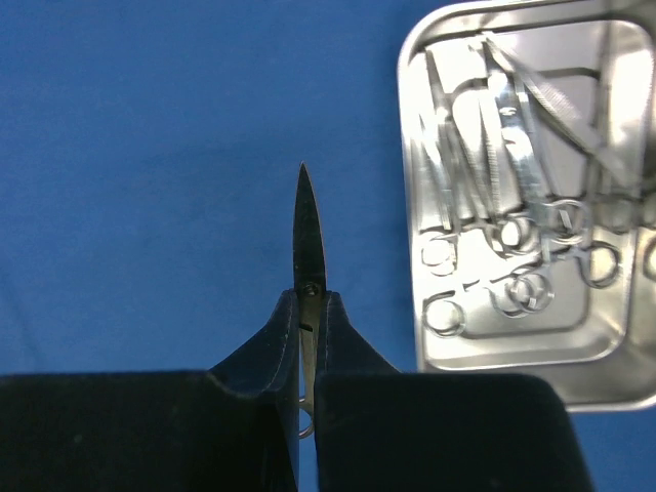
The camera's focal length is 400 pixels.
Depth reading at the spot at pixel 464,119? Roughly is fine.
248 millimeters.
Quick one: depth of the spot at pixel 379,39? Roughly is fine.
237 millimeters.
I want to know how far the spot at pixel 74,60 is from the camera. Roughly is fine.
247 millimeters.
